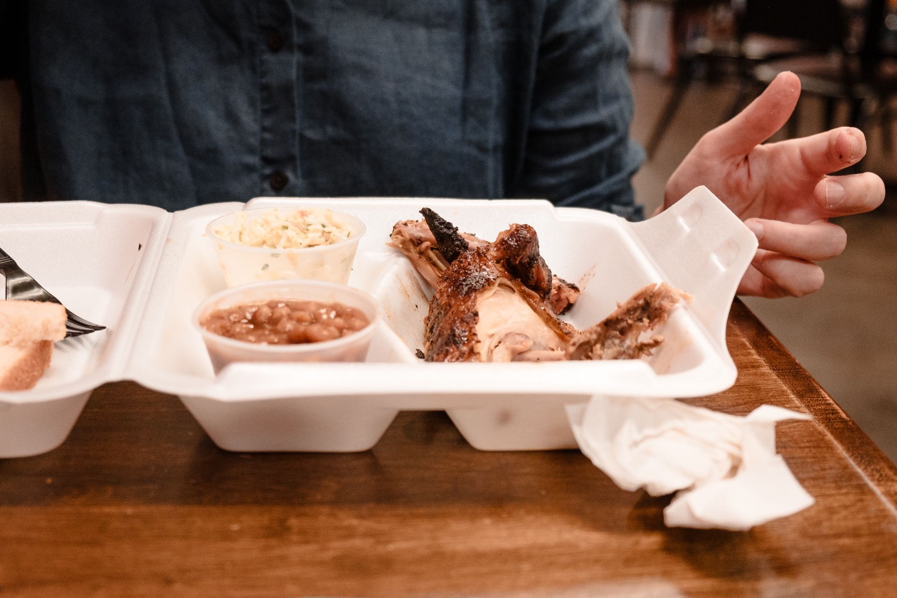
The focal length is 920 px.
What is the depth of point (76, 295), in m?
0.460
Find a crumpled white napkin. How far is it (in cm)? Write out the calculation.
Position in the image: (693, 459)
Endpoints: (568, 417), (812, 496)
Span in the image = √((812 − 568)² + (496 − 417)²) = 256 px
True span ≈ 9.4 cm
Depth = focal length × true span / span in the image = 920 × 9.4 / 256 = 33.8 cm
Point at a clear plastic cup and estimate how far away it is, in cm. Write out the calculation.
Position in the image: (289, 352)
Endpoints: (193, 327), (378, 318)
Span in the image = √((378 − 193)² + (327 − 318)²) = 185 px
True span ≈ 7.3 cm
Depth = focal length × true span / span in the image = 920 × 7.3 / 185 = 36.3 cm
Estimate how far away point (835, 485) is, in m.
0.361
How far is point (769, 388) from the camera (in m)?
0.421
